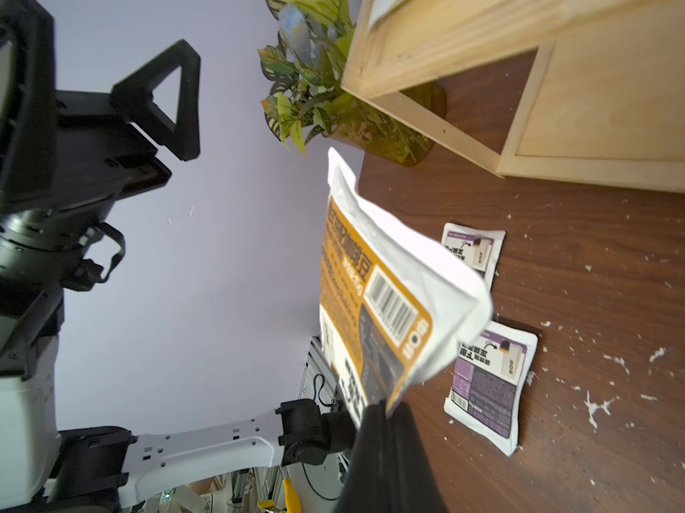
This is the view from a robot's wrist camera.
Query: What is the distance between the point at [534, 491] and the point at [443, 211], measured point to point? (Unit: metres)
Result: About 0.330 metres apart.
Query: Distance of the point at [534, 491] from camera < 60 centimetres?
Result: Yes
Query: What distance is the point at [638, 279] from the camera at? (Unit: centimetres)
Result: That's 21.2 centimetres.
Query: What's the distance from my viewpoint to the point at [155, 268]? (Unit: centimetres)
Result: It's 66.2 centimetres away.
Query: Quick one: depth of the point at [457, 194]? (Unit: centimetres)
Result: Maybe 41.4 centimetres.
